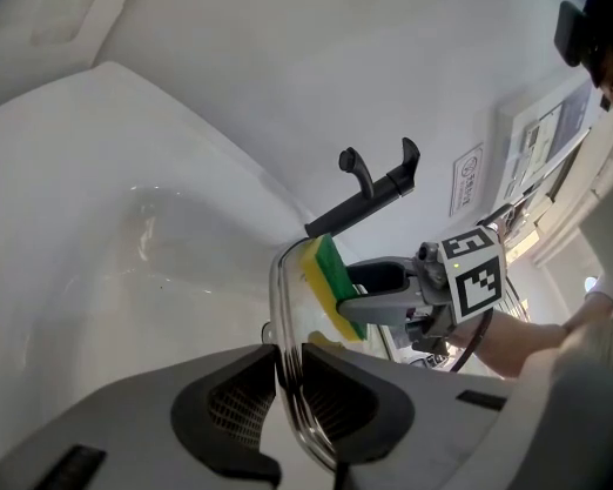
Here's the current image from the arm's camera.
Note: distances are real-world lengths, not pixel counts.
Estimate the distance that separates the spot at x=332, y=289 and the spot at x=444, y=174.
0.453m.
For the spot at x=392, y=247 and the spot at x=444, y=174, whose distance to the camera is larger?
The spot at x=392, y=247.
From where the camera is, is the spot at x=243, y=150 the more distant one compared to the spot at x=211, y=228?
Yes.
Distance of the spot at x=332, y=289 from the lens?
0.199m.
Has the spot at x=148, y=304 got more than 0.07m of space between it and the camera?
Yes.
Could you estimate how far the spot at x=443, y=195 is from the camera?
0.458m.
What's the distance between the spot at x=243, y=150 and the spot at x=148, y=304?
0.239m.
